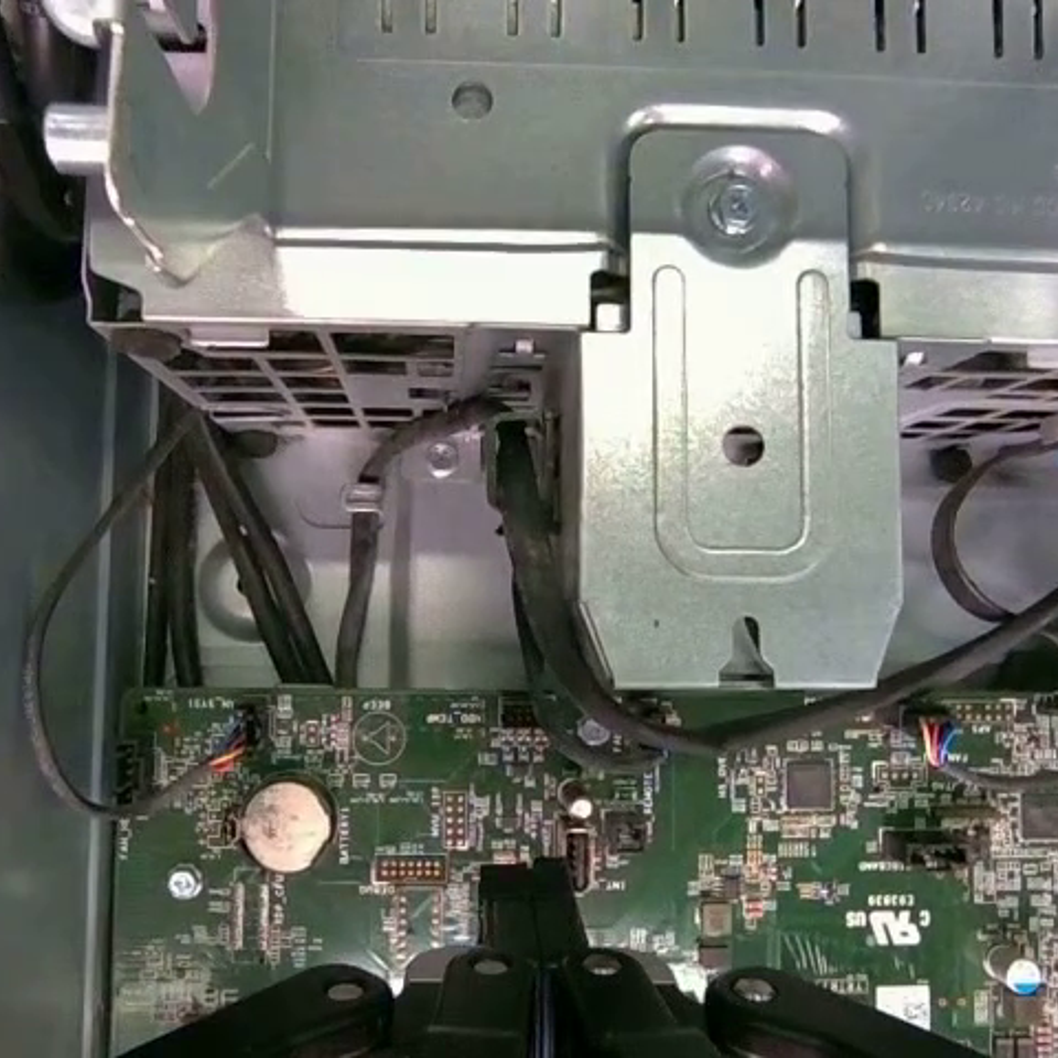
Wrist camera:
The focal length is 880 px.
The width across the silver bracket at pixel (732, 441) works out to 1.9in.
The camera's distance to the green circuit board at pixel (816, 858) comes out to 8.1in.
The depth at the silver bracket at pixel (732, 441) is 5.1in.
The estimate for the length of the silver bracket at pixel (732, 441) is 3.0in.
